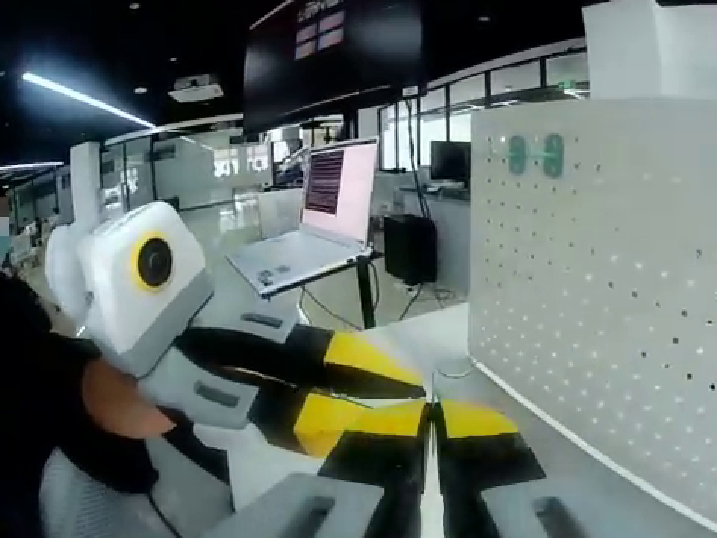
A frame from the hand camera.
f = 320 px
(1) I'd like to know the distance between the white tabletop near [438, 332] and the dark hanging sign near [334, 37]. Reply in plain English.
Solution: distance from the white tabletop near [438, 332] to the dark hanging sign near [334, 37] is roughly 62.4 centimetres
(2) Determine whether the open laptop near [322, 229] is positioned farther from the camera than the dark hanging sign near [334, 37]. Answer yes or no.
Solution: Yes
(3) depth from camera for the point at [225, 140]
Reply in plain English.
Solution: Seen from the camera, the point at [225, 140] lies at a depth of 512.8 centimetres.
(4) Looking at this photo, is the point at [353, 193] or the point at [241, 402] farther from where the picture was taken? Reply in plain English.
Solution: Measured from the camera, the farther of the point at [353, 193] and the point at [241, 402] is the point at [353, 193].
